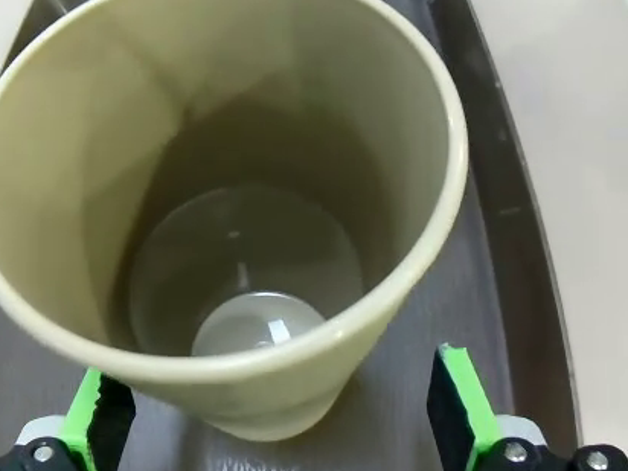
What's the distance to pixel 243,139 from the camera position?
approx. 163 mm

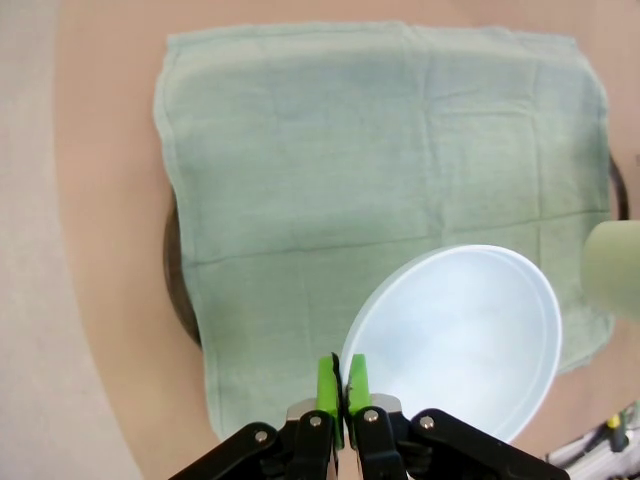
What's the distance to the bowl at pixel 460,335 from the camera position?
approx. 157 mm

